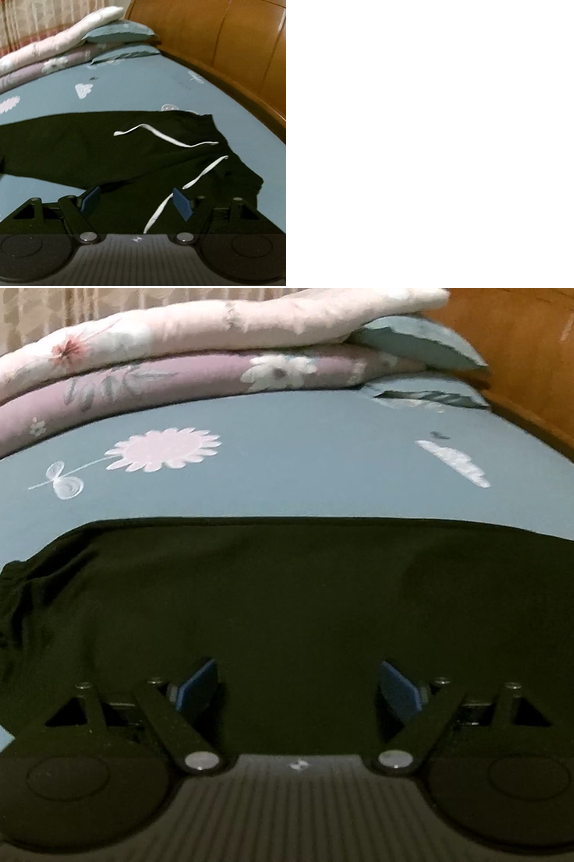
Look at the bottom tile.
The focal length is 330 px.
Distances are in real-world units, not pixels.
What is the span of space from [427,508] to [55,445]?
55.2 cm

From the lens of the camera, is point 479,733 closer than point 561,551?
Yes

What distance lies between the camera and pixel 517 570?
0.786 ft

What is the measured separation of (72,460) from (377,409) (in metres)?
0.533

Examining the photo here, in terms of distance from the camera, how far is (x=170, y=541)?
0.233 metres

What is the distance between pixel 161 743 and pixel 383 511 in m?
0.275

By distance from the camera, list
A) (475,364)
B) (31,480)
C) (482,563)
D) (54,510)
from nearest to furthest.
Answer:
(482,563), (54,510), (31,480), (475,364)

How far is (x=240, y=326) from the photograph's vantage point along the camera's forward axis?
49.6 centimetres

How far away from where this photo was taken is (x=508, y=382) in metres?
0.680

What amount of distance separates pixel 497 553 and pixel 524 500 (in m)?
0.188

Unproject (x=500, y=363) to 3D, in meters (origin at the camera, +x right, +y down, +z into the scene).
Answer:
(0.627, -0.641, 0.675)

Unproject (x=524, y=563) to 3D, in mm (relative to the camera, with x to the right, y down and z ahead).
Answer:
(218, -12, 246)

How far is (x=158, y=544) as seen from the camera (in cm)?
23.0

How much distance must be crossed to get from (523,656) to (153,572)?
0.862ft

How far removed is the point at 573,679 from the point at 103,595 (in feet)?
1.113

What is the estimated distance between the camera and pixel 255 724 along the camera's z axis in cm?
14.7

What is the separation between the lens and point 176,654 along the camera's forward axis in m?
0.170

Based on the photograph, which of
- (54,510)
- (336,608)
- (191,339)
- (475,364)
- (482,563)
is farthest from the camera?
(475,364)

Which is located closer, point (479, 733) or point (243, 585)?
point (479, 733)

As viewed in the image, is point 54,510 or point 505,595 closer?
point 505,595

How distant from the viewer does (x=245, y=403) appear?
1.704 feet

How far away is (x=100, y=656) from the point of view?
0.162m

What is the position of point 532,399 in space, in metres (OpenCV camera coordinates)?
(0.679, -0.500, 0.627)
